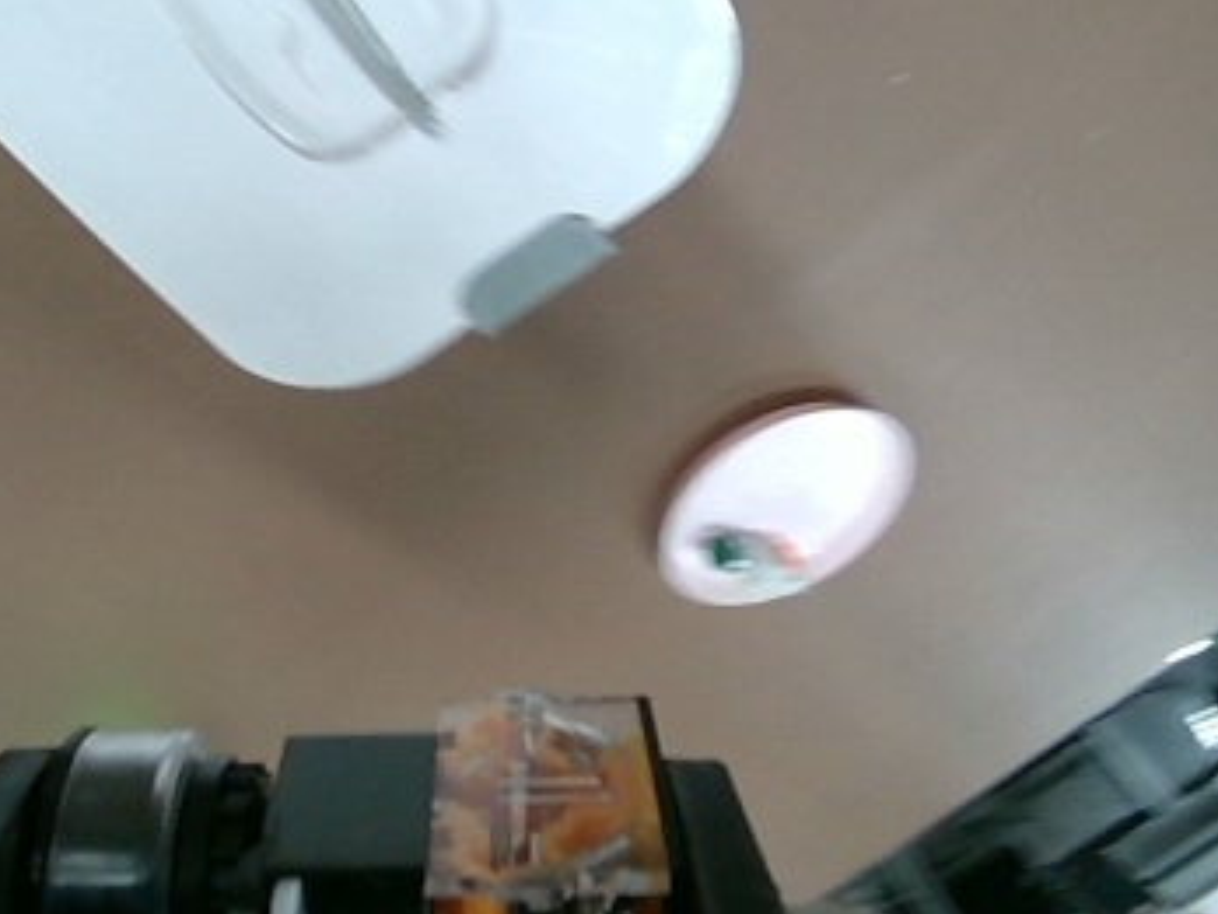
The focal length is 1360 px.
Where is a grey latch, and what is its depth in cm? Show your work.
Position in the image: (568, 243)
Opposite edges: (468, 318), (597, 227)
Apparent span = sqrt((597 - 468)^2 + (318 - 227)^2) = 158 px
Real span ≈ 6.4 cm
Distance = focal length * real span / apparent span = 1360 * 6.4 / 158 = 55.1 cm
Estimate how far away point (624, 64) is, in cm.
50.9
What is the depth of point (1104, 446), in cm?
104.8
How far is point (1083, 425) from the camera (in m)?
1.023
